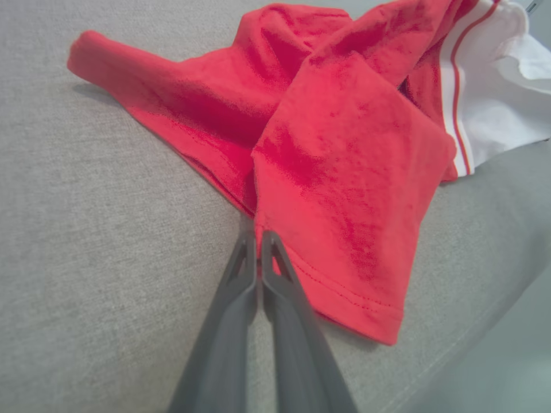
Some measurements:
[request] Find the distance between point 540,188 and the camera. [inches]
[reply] 13.8 in
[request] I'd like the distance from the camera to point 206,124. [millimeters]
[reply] 159 mm
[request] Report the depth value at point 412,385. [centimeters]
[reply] 15.5 cm
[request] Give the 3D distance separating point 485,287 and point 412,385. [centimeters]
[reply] 11.2 cm
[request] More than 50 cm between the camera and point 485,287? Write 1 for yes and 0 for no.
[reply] 0
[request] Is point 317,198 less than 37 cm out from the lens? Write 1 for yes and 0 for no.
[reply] 1
